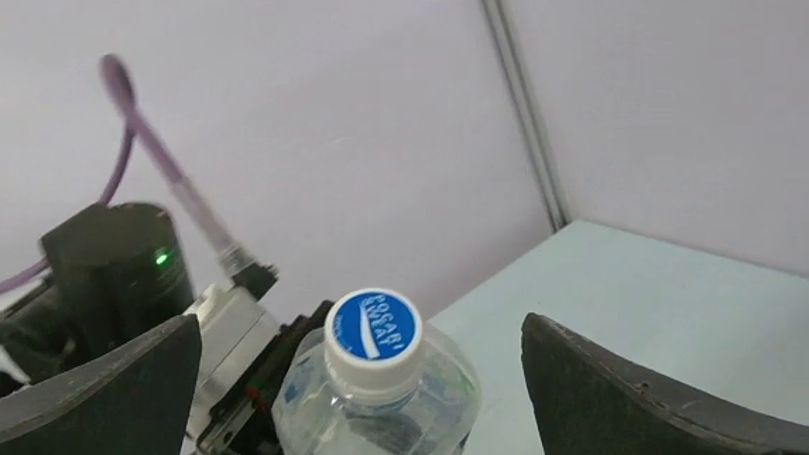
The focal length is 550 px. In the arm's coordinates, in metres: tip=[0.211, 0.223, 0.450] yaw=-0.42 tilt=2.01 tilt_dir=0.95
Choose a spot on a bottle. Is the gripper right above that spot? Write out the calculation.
Bottle: at (377, 403)
Spot straight below the gripper: (380, 371)
Gap right in the picture ≈ -0.008 m
Gap up in the picture ≈ 0.010 m (as if seen from straight overhead; perspective puts the point's pixel below the landing spot)
Picture right, in the arm's axes = (cos(yaw), sin(yaw)) = (cos(-0.42), sin(-0.42)) = (0.913, -0.408)
Picture up, in the arm's axes = (-sin(yaw), cos(yaw)) = (0.408, 0.913)
Move = gap right · picture right + gap up · picture up = -0.008 · (0.913, -0.408) + 0.010 · (0.408, 0.913) = (-0.003, 0.012) m
New position = tip + move = (0.211, 0.223) + (-0.003, 0.012) = (0.208, 0.235) m
Distance to move = √((-0.003)² + 0.012²) = 0.012 m
Lined up (within 0.02 m)? 0.012 < 0.02, so yes
